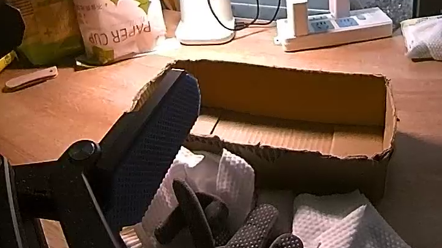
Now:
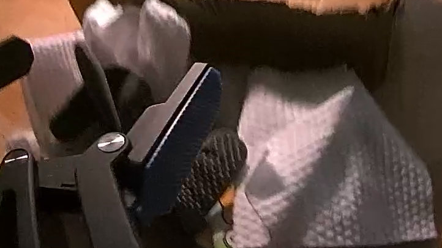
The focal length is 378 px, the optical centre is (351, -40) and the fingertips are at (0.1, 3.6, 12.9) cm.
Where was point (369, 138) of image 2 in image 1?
[377, 235]
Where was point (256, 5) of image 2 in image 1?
[299, 154]
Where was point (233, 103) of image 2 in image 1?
[285, 216]
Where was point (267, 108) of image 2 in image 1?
[311, 220]
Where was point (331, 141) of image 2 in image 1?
[354, 237]
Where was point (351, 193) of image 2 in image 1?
out of view
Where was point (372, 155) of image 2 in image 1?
[379, 244]
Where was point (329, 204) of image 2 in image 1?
out of view
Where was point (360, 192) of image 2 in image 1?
out of view
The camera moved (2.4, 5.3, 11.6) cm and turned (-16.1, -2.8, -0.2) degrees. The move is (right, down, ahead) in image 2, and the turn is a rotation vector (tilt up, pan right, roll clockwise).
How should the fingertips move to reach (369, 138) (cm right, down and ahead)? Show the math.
In image 1: (377, 235)
Lens distortion: too large to triangulate
Depth ~ 16.9 cm
Right of the camera ~ 0.9 cm
Down from the camera ~ 8.7 cm
From the fingertips = (right, down, depth) - fingertips = (0.9, 8.7, 16.9) - (0.1, 3.6, 12.9) = (0.8, 5.1, 4.0) cm
Between the fingers? no
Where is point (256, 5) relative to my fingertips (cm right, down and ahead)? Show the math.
In image 1: (299, 154)
Lens distortion: significant, but it mostly cancels in the depth
With the camera's turn undone = (299, 154) rotated by (16.1, 2.8, 0.2) degrees = (321, 33)
Parallax in x = 321 - 256 = 65 px
Pixels from centre = 321 - 351 = -30 px
Depth = (focal length * move right - pixels from centre * move ahead) / parallax = (378 * 2.4 - (-30) * 11.6) / 65 = (907.2 - (-348)) / 65 = 1255.2 / 65 = 19.3 cm
Right of the camera ~ -5.0 cm
Down from the camera ~ 2.4 cm
From the fingertips = (right, down, depth) - fingertips = (-5.0, 2.4, 19.3) - (0.1, 3.6, 12.9) = (-5.1, -1.2, 6.4) cm
Between the fingers? no
